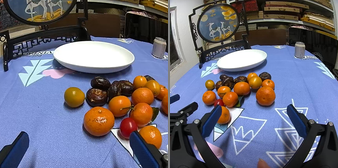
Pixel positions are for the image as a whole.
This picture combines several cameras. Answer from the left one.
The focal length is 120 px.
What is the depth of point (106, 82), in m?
0.228
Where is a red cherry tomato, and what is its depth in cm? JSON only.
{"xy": [128, 127], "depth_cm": 15.8}
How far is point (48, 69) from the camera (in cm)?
33.5
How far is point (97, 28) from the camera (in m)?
1.071
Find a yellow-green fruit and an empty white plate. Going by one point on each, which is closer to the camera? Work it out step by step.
Yellow-green fruit: pixel (74, 97), depth ~ 20.4 cm
Empty white plate: pixel (93, 59), depth ~ 37.4 cm
Depths: 20.4 < 37.4
Answer: yellow-green fruit
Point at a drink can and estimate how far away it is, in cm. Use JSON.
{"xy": [159, 47], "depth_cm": 41.6}
